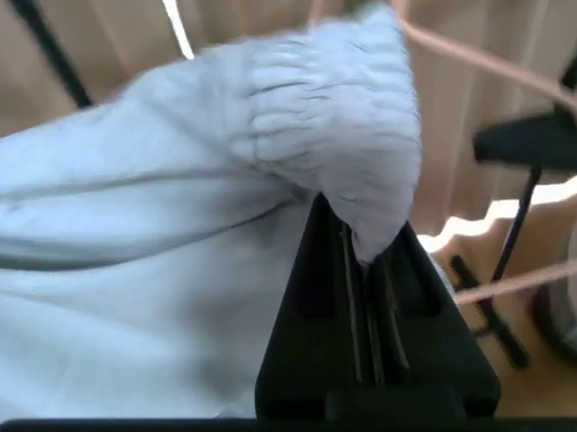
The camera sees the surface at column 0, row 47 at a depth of 575 millimetres.
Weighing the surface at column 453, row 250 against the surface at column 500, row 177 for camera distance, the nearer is the surface at column 500, row 177.
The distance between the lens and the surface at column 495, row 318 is 1038 millimetres.
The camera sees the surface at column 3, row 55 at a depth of 583 millimetres.
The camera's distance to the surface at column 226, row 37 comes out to 648 millimetres.
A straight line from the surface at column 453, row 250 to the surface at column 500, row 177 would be 297 millimetres long.
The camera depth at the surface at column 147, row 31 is 608 millimetres.
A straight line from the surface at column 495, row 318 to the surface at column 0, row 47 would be 1201 millimetres long.
